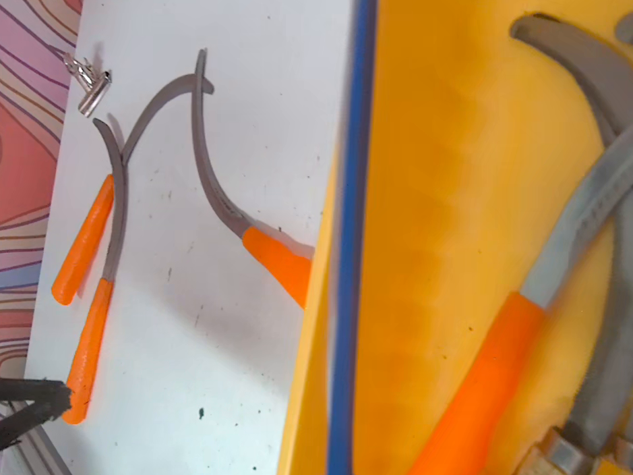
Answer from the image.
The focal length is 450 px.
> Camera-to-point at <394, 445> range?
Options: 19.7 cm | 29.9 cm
19.7 cm
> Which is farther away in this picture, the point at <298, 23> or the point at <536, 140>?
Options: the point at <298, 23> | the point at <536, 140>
the point at <298, 23>
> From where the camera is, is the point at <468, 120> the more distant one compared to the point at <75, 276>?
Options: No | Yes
No
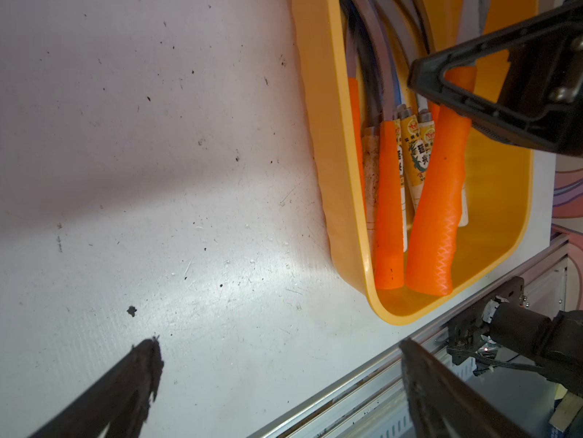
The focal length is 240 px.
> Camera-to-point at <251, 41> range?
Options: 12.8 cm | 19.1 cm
19.1 cm
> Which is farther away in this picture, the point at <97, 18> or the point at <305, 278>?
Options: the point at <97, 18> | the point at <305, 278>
the point at <305, 278>
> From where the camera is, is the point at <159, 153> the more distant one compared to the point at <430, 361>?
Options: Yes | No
Yes
